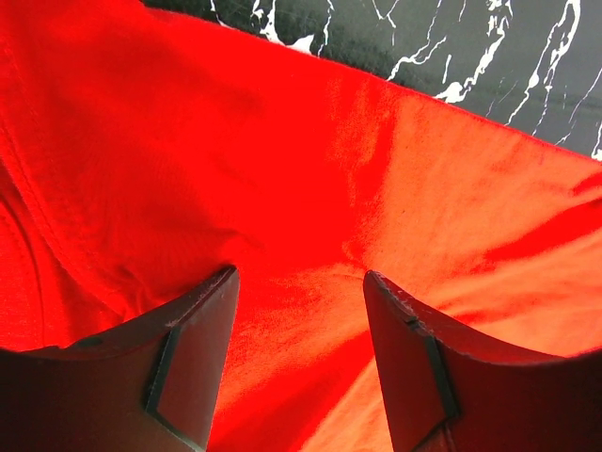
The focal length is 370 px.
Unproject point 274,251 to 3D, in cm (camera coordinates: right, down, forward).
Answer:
(-1.2, 1.0, 15.7)

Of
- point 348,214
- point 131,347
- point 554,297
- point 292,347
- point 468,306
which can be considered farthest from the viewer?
point 554,297

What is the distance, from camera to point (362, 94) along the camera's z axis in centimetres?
14.4

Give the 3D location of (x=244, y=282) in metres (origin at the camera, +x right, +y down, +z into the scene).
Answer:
(-0.025, 0.023, 0.159)

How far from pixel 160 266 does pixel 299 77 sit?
0.085m

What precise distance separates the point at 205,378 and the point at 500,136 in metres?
0.184

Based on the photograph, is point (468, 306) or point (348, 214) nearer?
point (348, 214)

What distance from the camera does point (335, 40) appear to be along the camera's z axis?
0.430ft

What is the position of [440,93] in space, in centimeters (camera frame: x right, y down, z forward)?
(6.2, -6.1, 16.3)

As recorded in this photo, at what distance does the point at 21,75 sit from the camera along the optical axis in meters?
0.097

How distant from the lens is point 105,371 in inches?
2.08

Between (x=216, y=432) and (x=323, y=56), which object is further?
(x=216, y=432)

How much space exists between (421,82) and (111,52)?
0.119 metres

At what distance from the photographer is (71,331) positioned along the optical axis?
135 mm

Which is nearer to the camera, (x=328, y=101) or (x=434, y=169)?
(x=328, y=101)

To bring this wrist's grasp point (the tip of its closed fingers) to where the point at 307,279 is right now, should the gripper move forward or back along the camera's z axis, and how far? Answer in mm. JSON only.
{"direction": "forward", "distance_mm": 22}

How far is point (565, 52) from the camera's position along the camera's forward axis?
189 mm

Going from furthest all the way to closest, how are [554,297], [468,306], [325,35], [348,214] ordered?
[554,297]
[468,306]
[348,214]
[325,35]

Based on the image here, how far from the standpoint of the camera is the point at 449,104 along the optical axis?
0.168m

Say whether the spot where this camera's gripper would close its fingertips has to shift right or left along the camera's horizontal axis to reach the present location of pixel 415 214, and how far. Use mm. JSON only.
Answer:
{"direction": "right", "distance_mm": 60}

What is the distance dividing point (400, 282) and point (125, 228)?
0.145 metres

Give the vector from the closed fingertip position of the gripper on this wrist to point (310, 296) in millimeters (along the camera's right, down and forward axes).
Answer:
(6, 13, 30)

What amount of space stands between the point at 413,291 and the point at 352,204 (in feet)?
0.269

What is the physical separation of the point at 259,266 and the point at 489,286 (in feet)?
0.581

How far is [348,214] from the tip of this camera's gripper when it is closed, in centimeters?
3.9

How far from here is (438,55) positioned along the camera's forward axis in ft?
0.505

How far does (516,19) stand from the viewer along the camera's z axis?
0.165 metres
